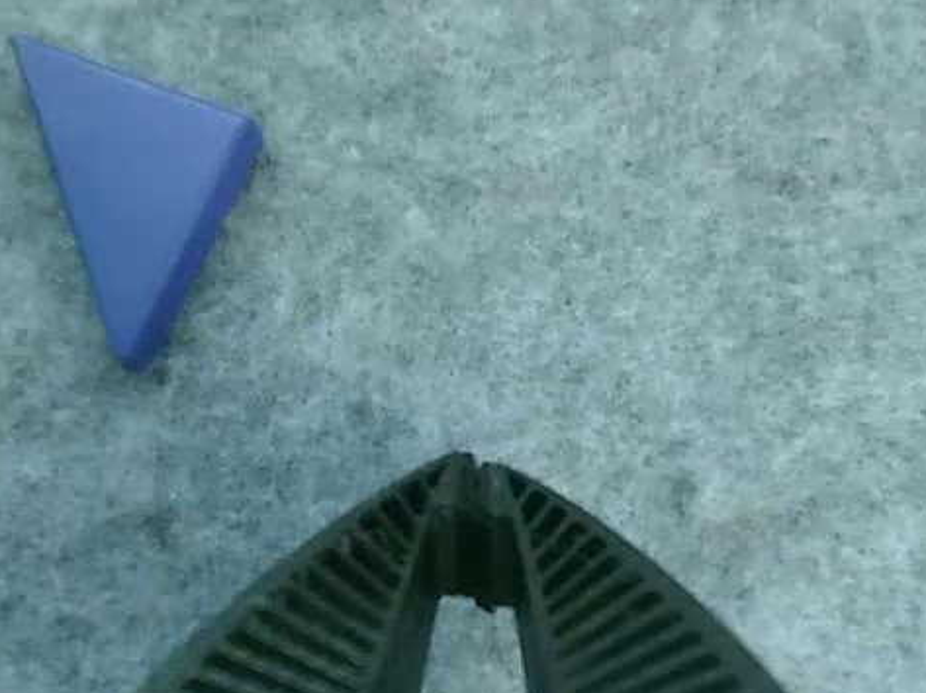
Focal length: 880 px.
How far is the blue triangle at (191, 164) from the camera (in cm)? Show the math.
Actual span ~ 3.3 cm
Endpoints: (66, 205), (260, 142)
Span in pixels = sqrt((260 - 66)**2 + (205 - 142)**2) = 204 px
Depth = focal length * actual span / span in pixels = 880 * 3.3 / 204 = 14.2 cm
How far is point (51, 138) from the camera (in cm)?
15.1
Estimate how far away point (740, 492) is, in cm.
14.2
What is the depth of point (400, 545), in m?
0.108
